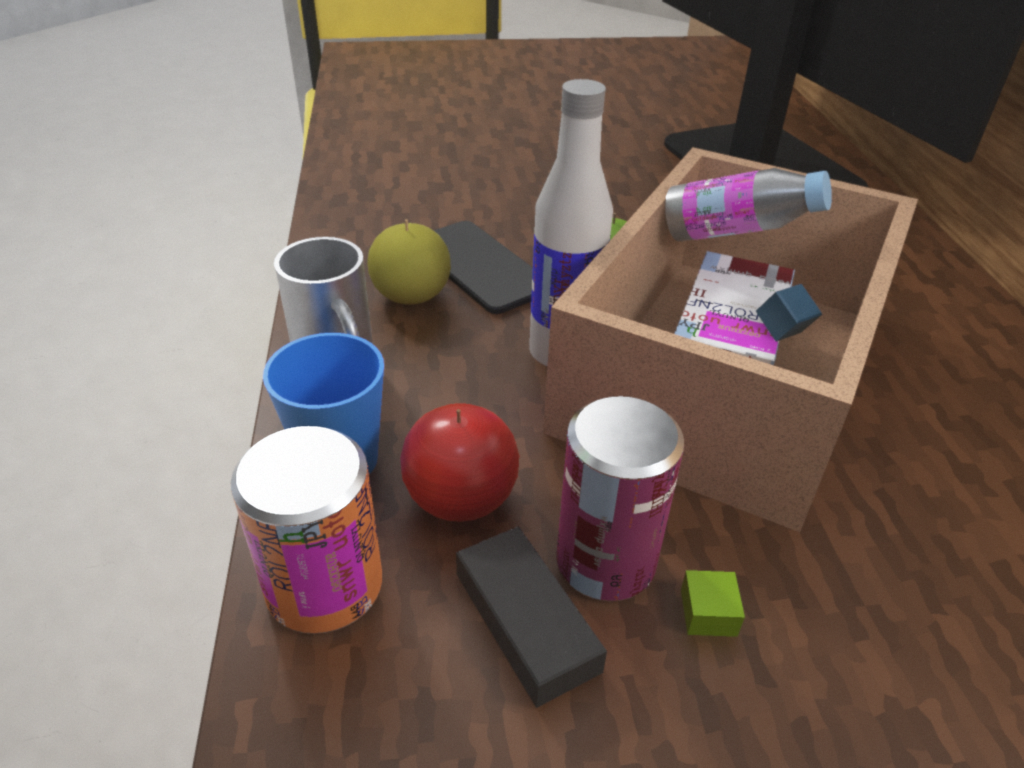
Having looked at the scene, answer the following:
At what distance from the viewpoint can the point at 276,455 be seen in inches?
17.60

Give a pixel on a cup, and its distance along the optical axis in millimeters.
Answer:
(329, 381), 587 millimeters

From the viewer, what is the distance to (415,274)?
706 mm

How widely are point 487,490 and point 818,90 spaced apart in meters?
0.91

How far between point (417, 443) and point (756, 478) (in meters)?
0.23

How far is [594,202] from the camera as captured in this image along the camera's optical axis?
1.938ft

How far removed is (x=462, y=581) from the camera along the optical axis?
51.1 cm

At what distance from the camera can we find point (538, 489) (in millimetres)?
579

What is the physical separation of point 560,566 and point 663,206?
1.063ft

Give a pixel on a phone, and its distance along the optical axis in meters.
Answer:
(486, 268), 0.787 meters

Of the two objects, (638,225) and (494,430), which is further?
(638,225)

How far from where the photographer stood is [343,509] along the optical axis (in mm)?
426

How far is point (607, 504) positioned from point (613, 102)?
848 millimetres

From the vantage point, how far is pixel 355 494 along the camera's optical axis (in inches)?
16.99

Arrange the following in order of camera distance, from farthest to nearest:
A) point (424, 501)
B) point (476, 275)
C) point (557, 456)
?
point (476, 275) → point (557, 456) → point (424, 501)

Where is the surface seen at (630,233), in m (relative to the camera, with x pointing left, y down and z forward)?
(-0.093, -0.118, 0.623)

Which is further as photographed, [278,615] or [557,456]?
[557,456]

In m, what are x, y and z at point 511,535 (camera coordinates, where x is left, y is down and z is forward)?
(0.000, 0.098, 0.513)

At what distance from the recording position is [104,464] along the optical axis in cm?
150.0
